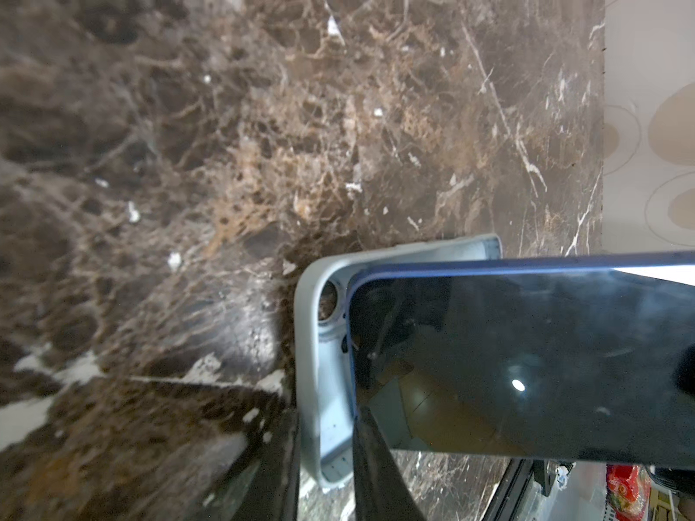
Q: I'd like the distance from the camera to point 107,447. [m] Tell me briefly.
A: Measured from the camera, point 107,447 is 0.062 m away.
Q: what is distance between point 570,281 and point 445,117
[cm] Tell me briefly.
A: Going straight from point 570,281 to point 445,117 covers 10.2 cm.
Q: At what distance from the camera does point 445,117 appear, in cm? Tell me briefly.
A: From where the picture was taken, point 445,117 is about 15.3 cm away.
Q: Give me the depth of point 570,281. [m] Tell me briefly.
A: From the lens, point 570,281 is about 0.084 m away.
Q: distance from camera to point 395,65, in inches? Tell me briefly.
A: The distance from the camera to point 395,65 is 4.9 in.
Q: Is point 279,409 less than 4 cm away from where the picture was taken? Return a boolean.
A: false
